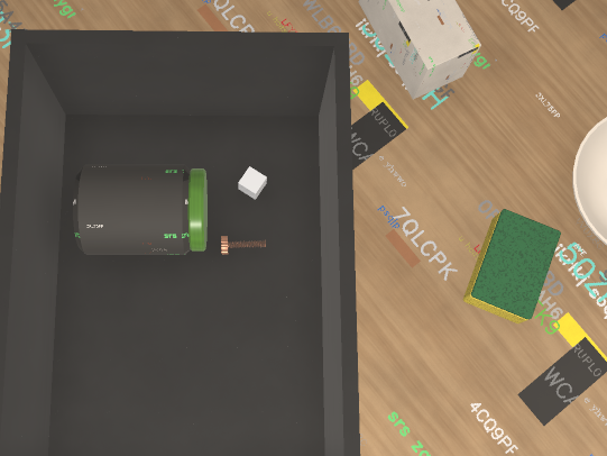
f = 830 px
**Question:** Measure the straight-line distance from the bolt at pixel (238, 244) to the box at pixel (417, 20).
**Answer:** 11.6 inches

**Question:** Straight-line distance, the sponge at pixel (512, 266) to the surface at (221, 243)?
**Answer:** 11.6 inches

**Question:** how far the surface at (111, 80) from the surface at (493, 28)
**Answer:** 17.1 inches

